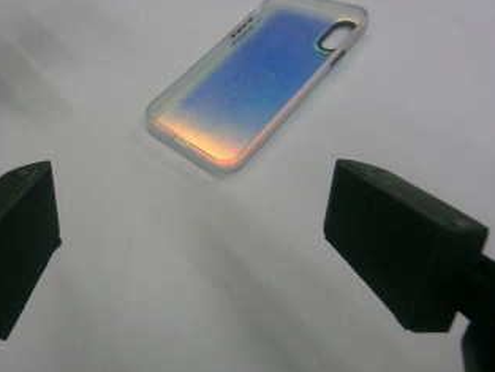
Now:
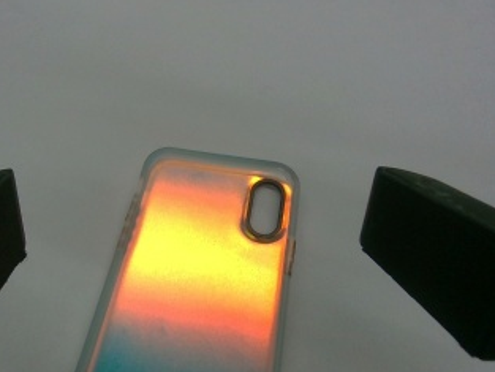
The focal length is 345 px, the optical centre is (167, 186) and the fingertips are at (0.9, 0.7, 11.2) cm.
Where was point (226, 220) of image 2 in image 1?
[307, 39]
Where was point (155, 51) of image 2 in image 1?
out of view
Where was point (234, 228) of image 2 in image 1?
[310, 44]
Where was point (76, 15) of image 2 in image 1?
out of view
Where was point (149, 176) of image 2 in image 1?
[267, 5]
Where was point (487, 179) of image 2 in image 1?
out of view
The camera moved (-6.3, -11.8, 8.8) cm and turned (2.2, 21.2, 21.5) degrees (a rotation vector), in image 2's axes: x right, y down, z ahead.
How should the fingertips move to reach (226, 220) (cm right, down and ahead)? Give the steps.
Same point in image 1: (307, 39)
Lens distortion: small
Corrected for the turn = (307, 39) rotated by (-2.2, -21.2, -21.5) degrees = (118, 45)
Disparity in y = 45 - 220 = -175 px
Pixels from centre = 45 - 186 = -141 px
Depth = (focal length * move down - pixels from centre * move ahead) / disparity = (345 * (-11.8) - (-141) * 8.8) / (-175) = (-4071 - (-1240.8)) / (-175) = -2830.2 / (-175) = 16.2 cm
Right of the camera = (x - centre x) * depth / focal length = (226 - 167) * 16.2 / 345 = 2.8 cm
Down from the camera = (y - centre y) * depth / focal length = (220 - 186) * 16.2 / 345 = 1.6 cm
From the fingertips = (right, down, depth) - fingertips = (2.8, 1.6, 16.2) - (0.9, 0.7, 11.2) = (1.9, 0.9, 5.0) cm
Would the fingertips close on that exact spot? no
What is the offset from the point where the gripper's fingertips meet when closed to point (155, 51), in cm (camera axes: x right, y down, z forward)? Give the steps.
Same point in image 1: out of view, so can't triangulate
Estimated depth ~ 22.3 cm
Right of the camera = (x - centre x) * depth / focal length = (155 - 167) * 22.3 / 345 = -0.8 cm
Down from the camera = (y - centre y) * depth / focal length = (51 - 186) * 22.3 / 345 = -8.7 cm
From the fingertips = (right, down, depth) - fingertips = (-0.8, -8.7, 22.3) - (0.9, 0.7, 11.2) = (-1.7, -9.4, 11.1) cm
Would the fingertips close on that exact spot? no
